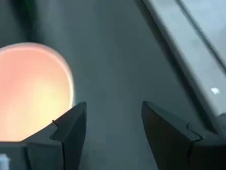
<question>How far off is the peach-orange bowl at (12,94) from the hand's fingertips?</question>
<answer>It measures 22.4 cm.</answer>
